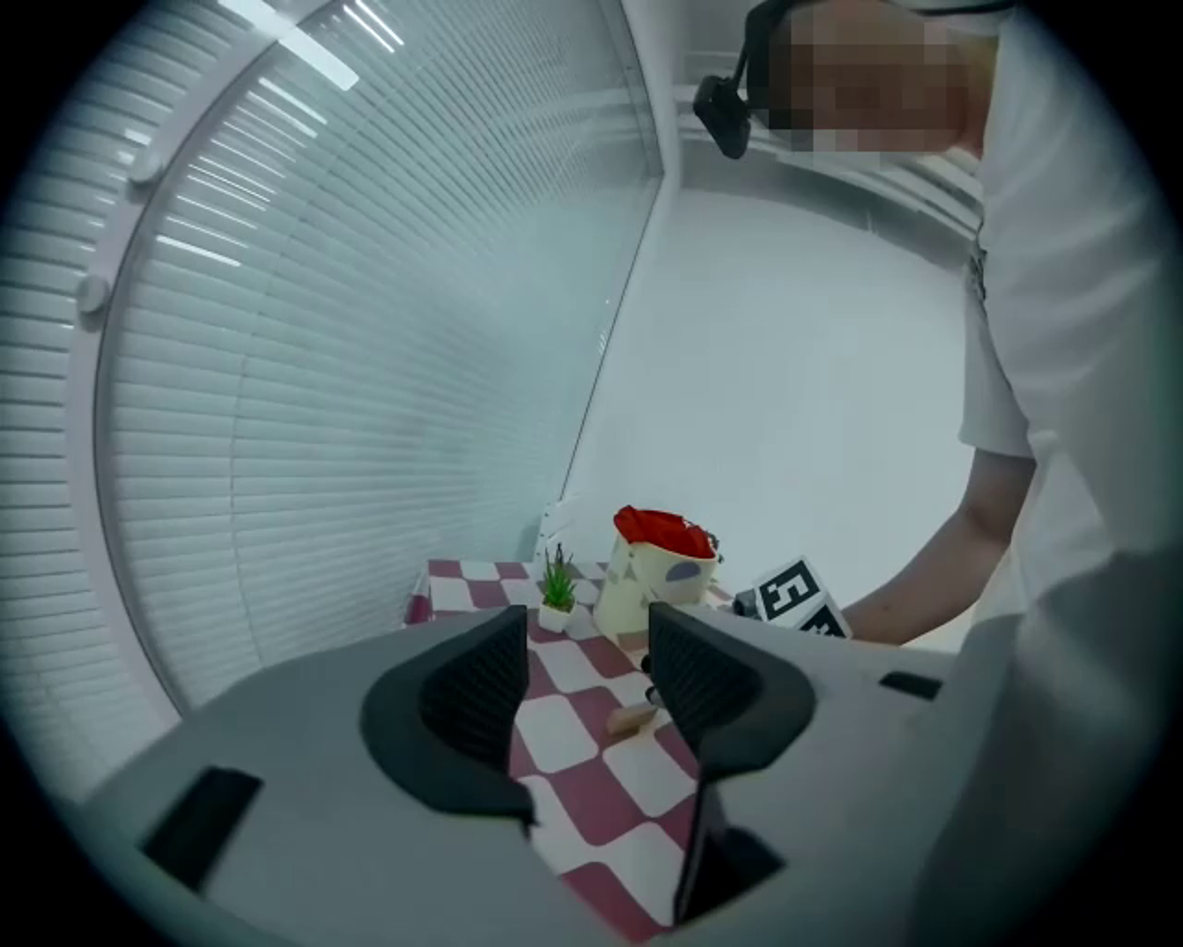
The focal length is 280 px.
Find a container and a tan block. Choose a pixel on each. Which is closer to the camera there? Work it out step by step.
Container: at (660, 565), depth: about 38.9 cm
Tan block: at (633, 720), depth: about 25.1 cm
Comparison: 25.1 < 38.9
Closer to the camera: tan block
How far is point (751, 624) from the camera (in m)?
0.07
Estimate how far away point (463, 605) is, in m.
0.39
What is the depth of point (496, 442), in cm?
63.1
